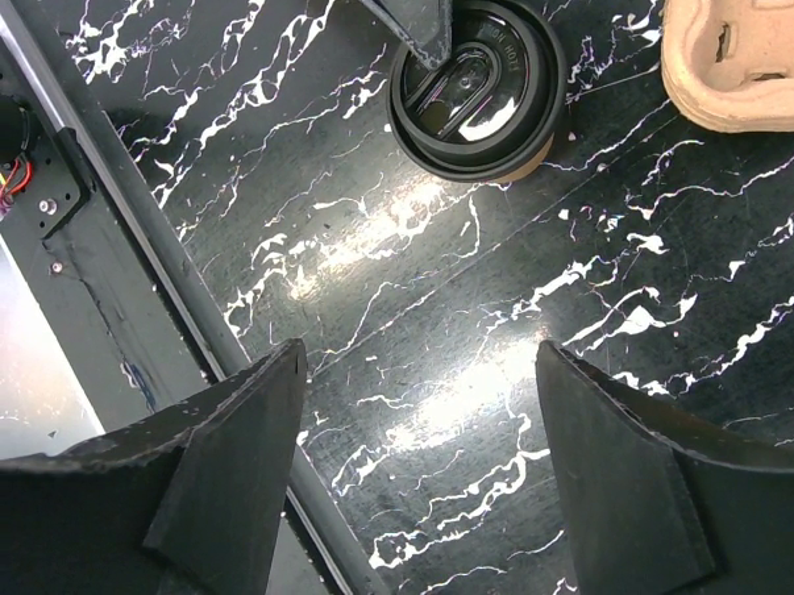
Determine how far the end effector tips are from the black lid @ (476, 117). I need it in cm. A rough figure will do.
13 centimeters
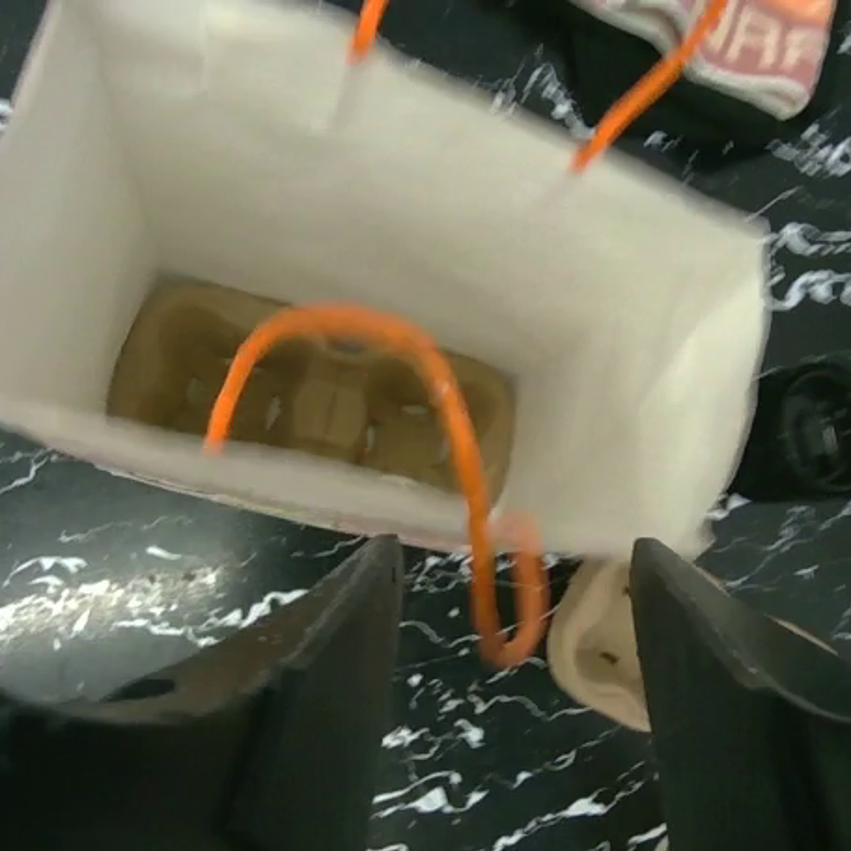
Determine how far the end effector tips are from the brown pulp cup carrier @ (323, 400). I need it in cm. A rough figure will do.
29 centimeters
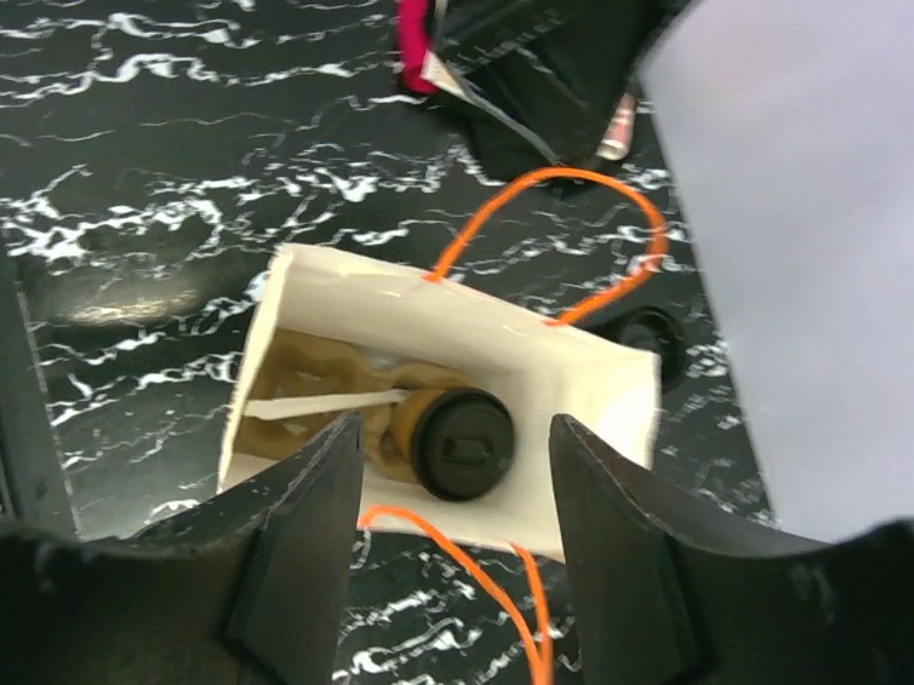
Determine how far the end effector tips are from the paper bag @ (544, 370). I need it in cm. A rough figure will do.
26 centimeters
